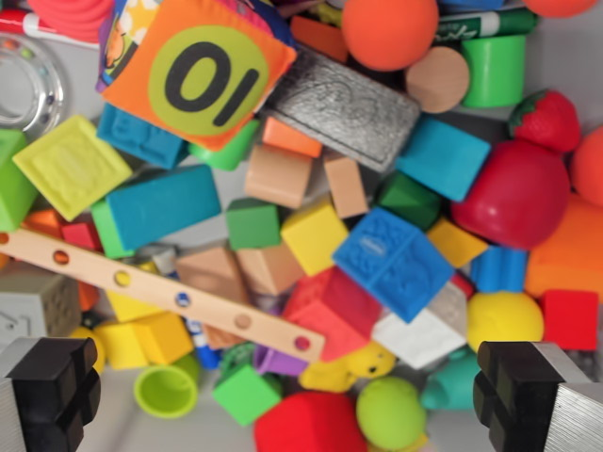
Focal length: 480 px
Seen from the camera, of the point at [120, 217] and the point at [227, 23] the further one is the point at [120, 217].
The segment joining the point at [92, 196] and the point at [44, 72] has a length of 11 cm.
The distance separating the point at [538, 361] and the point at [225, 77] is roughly 21 cm.
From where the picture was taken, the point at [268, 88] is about 27 cm away.
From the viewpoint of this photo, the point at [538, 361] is 11 cm away.
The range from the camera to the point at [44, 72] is 37 cm.
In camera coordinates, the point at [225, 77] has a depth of 25 cm.
